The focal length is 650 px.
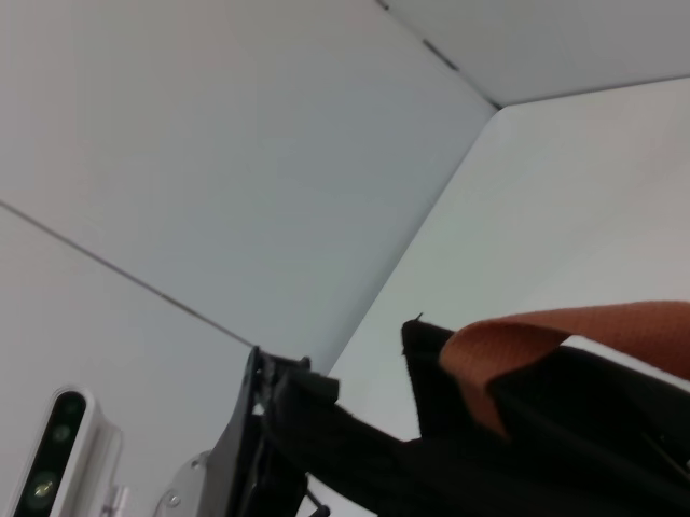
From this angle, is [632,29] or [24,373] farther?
[24,373]

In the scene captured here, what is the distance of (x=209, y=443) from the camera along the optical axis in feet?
2.44

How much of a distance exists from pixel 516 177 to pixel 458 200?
0.09 m

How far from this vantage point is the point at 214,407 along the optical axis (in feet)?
2.42

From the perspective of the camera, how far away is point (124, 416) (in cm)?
70.7

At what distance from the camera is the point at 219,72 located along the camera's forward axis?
68.5cm

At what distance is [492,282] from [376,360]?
16.6cm

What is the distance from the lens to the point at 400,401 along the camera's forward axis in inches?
24.17

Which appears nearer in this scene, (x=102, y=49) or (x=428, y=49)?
(x=102, y=49)

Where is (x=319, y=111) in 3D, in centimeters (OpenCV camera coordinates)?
(-3.6, -16.5, 72.5)

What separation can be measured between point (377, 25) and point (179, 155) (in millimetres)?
262

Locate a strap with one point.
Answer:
(549, 340)

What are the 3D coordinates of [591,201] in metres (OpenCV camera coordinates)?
(0.196, -0.048, 0.538)

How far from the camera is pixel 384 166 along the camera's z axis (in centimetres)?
75.9

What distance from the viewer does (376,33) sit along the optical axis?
731 mm

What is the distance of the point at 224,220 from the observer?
710 mm

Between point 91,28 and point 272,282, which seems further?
point 272,282

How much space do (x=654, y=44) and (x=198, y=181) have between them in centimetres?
44.7
